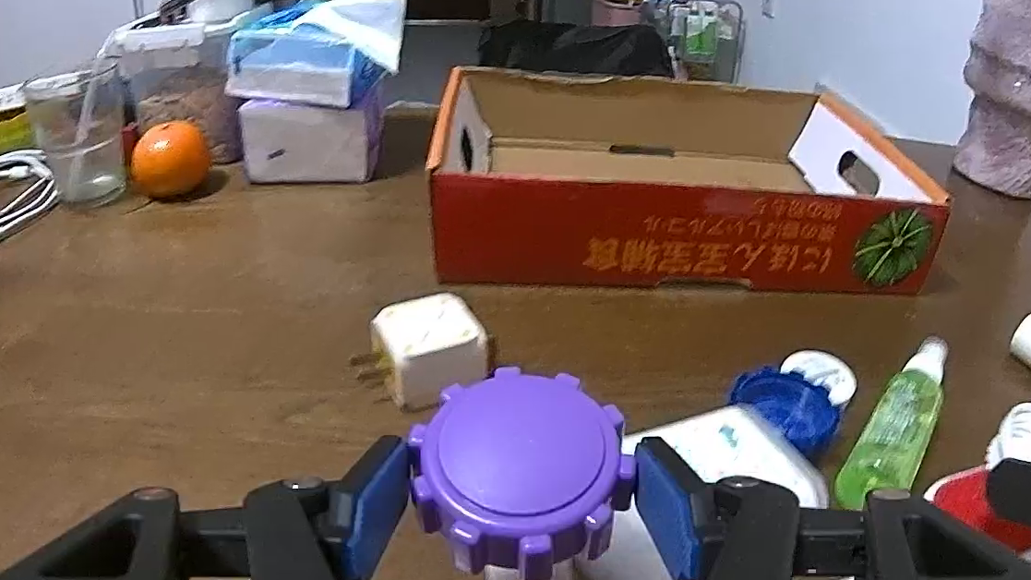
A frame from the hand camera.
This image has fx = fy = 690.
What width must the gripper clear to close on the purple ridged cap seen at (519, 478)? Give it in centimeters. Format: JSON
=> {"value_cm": 4.5}
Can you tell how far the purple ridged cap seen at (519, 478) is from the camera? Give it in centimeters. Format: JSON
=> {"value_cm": 13.9}
